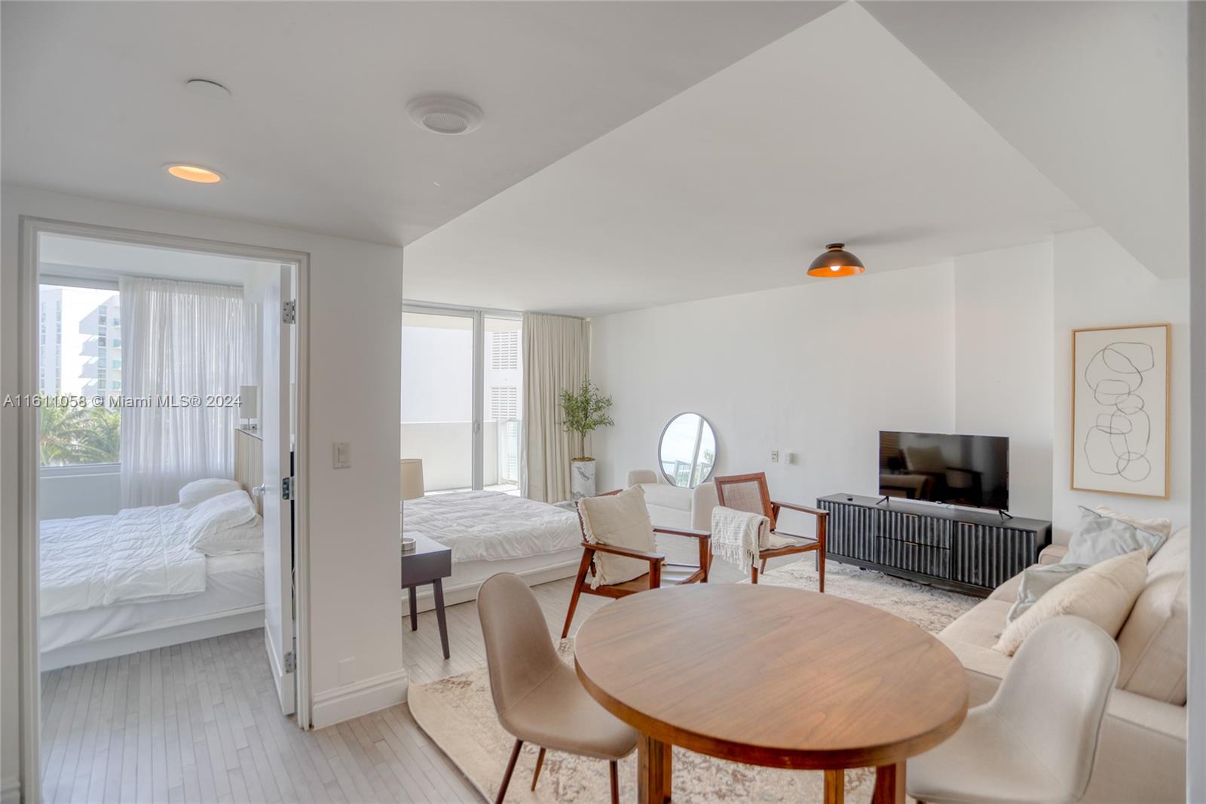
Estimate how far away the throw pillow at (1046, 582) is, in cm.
225.4
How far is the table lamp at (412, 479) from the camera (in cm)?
315.0
